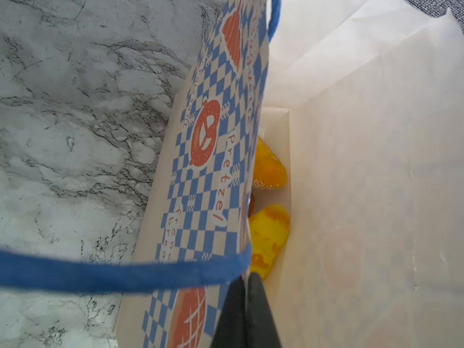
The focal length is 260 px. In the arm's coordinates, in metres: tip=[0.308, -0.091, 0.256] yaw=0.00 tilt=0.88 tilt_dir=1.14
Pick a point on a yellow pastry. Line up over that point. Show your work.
Yellow pastry: at (270, 220)
Going straight down, the gripper lands at: (237, 288)
Offset right in the picture ≈ 0.119 m
Offset up in the picture ≈ 0.028 m
Picture right, in the arm's axes = (cos(yaw), sin(yaw)) = (cos(0.00), sin(0.00)) = (1.000, 0.000)
Picture up, in the arm's axes = (-sin(yaw), cos(yaw)) = (0.000, 1.000)
Move = offset right × picture right + offset up × picture up = 0.119 × (1.000, 0.000) + 0.028 × (0.000, 1.000) = (0.119, 0.028) m
New position = tip + move = (0.308, -0.091) + (0.119, 0.028) = (0.427, -0.063) m
Distance to move = √(0.119² + 0.028²) = 0.122 m
Already lined up (within 0.02 m)? 0.122 ≥ 0.02, so no
